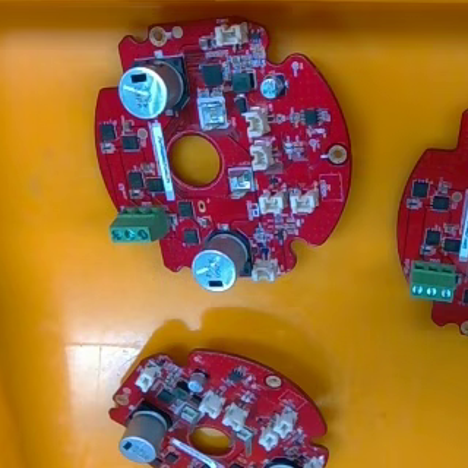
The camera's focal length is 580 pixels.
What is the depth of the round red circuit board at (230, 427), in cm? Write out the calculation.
Physical size ≈ 9.2 cm
Edge pixels: (123, 385), (323, 464)
Apparent size = √((323 - 123)² + (464 - 385)²) = 215 px
Depth = focal length · physical size / apparent size = 580 · 9.2 / 215 = 24.8 cm
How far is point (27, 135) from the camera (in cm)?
20.7
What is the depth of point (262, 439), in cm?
23.6
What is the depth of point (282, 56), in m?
0.191
